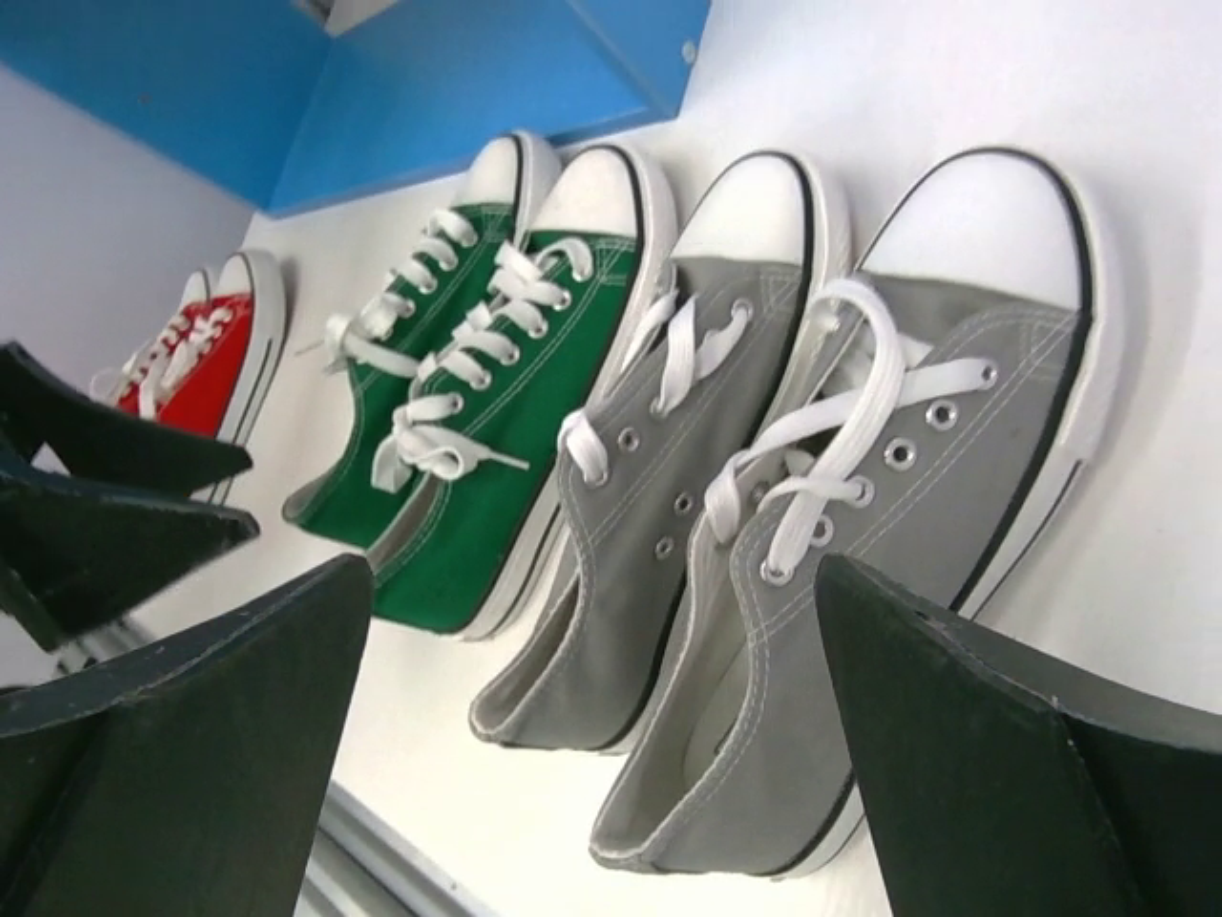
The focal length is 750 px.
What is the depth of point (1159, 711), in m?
0.070
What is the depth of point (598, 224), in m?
0.353
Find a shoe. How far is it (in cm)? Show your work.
Location: (951, 425)
Opposite edges: (676, 870), (1064, 181)
Size in the image = sqrt((1064 - 676)^2 + (870 - 181)^2) = 791 px
Actual size ≈ 22.9 cm
Depth = focal length * actual size / size in the image = 750 * 22.9 / 791 = 21.7 cm
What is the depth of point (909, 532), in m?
0.210
